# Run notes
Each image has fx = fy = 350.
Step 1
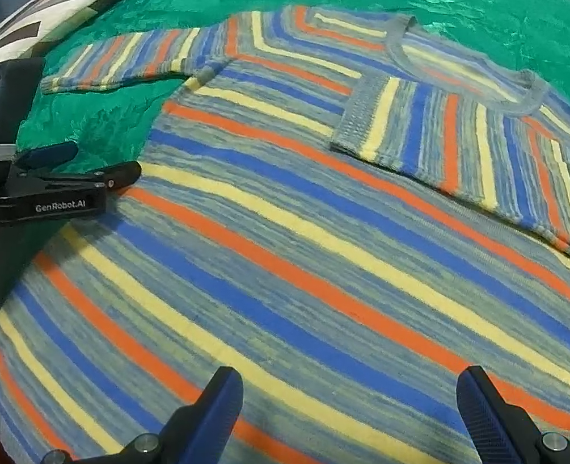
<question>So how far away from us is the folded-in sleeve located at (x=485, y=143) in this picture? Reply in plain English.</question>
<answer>Measured from the camera, the folded-in sleeve located at (x=485, y=143) is 23.6 centimetres away.</answer>
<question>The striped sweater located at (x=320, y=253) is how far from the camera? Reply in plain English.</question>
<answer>The striped sweater located at (x=320, y=253) has a depth from the camera of 19.7 centimetres.</answer>
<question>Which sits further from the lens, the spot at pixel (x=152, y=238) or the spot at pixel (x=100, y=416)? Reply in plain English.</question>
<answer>Comparing the spot at pixel (x=100, y=416) with the spot at pixel (x=152, y=238), the object at greater depth is the spot at pixel (x=152, y=238).</answer>
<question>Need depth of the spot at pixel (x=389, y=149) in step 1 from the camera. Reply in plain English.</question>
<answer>The distance from the camera to the spot at pixel (x=389, y=149) in step 1 comes out to 23.2 centimetres.</answer>
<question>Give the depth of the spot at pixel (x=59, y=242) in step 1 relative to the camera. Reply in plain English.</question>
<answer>The distance from the camera to the spot at pixel (x=59, y=242) in step 1 comes out to 21.8 centimetres.</answer>
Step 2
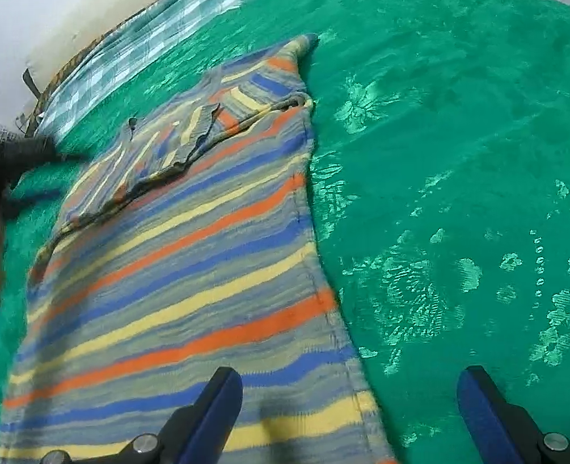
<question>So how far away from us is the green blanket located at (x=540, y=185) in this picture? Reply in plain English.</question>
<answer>The distance from the camera to the green blanket located at (x=540, y=185) is 13.4 centimetres.</answer>
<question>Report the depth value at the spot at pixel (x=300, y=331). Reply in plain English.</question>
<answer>The depth at the spot at pixel (x=300, y=331) is 15.2 centimetres.</answer>
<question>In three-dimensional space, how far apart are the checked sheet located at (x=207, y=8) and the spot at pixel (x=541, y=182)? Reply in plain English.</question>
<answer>As the crow flies, the checked sheet located at (x=207, y=8) to the spot at pixel (x=541, y=182) is 145.5 centimetres.</answer>
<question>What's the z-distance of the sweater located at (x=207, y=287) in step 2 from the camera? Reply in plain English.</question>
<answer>The sweater located at (x=207, y=287) in step 2 sits 19.8 centimetres from the camera.</answer>
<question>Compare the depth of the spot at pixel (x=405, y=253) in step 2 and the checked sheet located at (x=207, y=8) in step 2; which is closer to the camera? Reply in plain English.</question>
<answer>The nearer to the camera, of the spot at pixel (x=405, y=253) in step 2 and the checked sheet located at (x=207, y=8) in step 2, is the spot at pixel (x=405, y=253) in step 2.</answer>
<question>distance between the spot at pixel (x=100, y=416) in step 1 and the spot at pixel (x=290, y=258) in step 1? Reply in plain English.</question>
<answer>The estimated distance from the spot at pixel (x=290, y=258) in step 1 to the spot at pixel (x=100, y=416) in step 1 is 14.4 centimetres.</answer>
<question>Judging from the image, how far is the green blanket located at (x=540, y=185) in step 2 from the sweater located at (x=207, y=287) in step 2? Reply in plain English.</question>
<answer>From the green blanket located at (x=540, y=185) in step 2 to the sweater located at (x=207, y=287) in step 2 it is 18.6 centimetres.</answer>
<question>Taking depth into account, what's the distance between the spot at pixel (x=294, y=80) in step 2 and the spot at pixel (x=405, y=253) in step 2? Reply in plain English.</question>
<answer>Measured in 3D, the distance from the spot at pixel (x=294, y=80) in step 2 to the spot at pixel (x=405, y=253) in step 2 is 21.9 centimetres.</answer>
